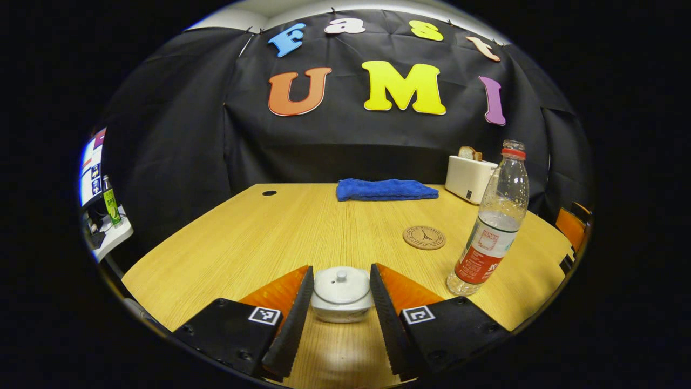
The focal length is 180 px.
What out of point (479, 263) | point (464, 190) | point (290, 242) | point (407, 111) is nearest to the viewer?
point (479, 263)

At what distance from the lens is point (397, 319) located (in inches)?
2.51

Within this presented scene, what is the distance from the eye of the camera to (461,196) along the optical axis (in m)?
0.518

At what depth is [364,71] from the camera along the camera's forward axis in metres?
0.556

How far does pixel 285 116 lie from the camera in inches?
25.82

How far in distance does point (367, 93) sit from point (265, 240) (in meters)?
0.700

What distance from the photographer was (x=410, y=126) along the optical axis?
601mm

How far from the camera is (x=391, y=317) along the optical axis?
6.9 cm

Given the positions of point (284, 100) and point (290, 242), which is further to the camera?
point (284, 100)

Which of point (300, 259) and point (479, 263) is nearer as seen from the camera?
point (479, 263)

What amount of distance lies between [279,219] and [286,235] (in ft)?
0.273

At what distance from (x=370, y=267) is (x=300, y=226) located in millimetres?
191

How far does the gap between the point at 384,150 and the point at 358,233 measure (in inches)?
17.65

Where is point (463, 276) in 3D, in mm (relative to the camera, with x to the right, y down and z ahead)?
(141, 108, 146)

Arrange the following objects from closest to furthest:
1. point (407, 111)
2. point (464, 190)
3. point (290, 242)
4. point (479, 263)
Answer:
point (479, 263) → point (290, 242) → point (464, 190) → point (407, 111)

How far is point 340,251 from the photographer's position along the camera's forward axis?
0.273 m

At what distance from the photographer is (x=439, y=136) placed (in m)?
0.589

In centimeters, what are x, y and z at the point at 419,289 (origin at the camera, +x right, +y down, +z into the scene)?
(5.1, 7.3, 9.4)

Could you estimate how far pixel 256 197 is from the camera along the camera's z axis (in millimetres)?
538

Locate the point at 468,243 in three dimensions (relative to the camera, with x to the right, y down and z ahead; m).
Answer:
(0.142, 0.062, 0.153)

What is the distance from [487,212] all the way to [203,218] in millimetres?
574

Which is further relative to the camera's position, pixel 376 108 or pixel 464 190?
pixel 376 108

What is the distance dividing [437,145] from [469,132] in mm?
188
